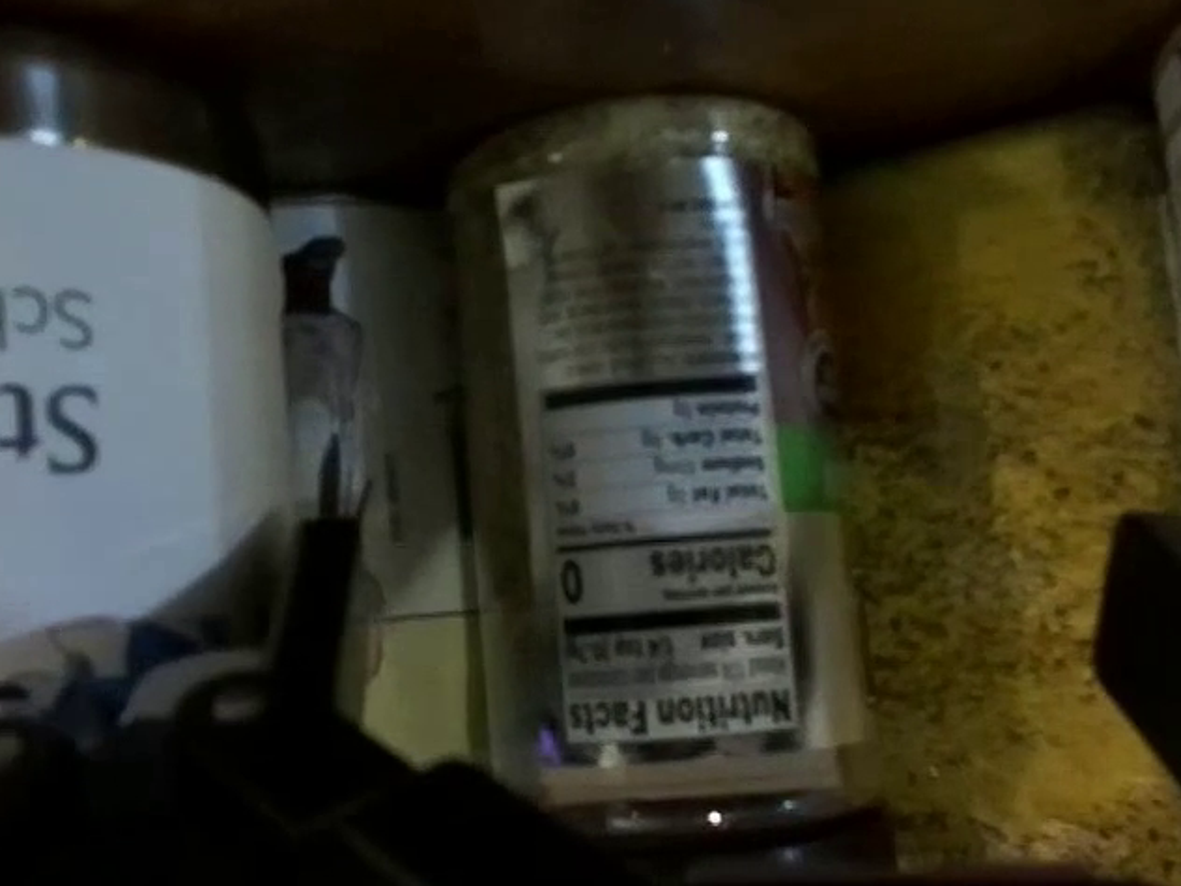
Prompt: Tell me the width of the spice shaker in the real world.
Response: The estimated width of the spice shaker is 2.0 inches.

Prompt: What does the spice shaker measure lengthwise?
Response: The real-world length of the spice shaker comes to approximately 3.8 inches.

